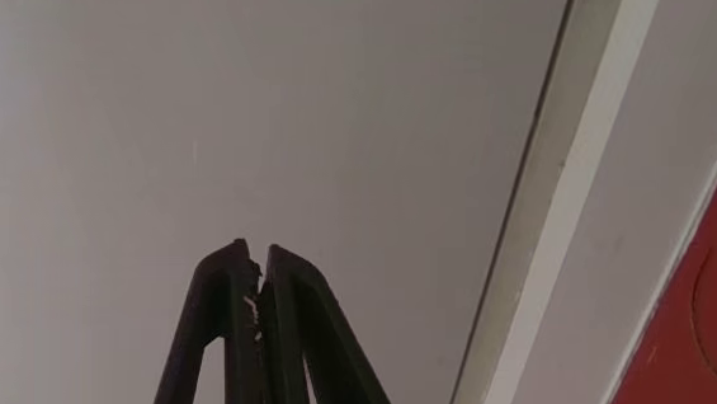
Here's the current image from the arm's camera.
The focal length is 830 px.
Question: From the camera's point of view, is the spot at column 262, row 156 or the spot at column 12, row 15 farther away?
Answer: the spot at column 262, row 156

Question: does the plain white door near column 183, row 97 sit further than 20 centimetres away from the lens
(yes/no)
Answer: yes

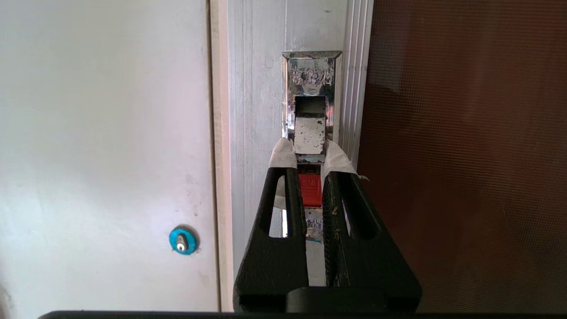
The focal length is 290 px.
Question: does the tarnished silver lock plate near column 311, row 104 sit further than 20 centimetres away from the lens
(yes/no)
Answer: no

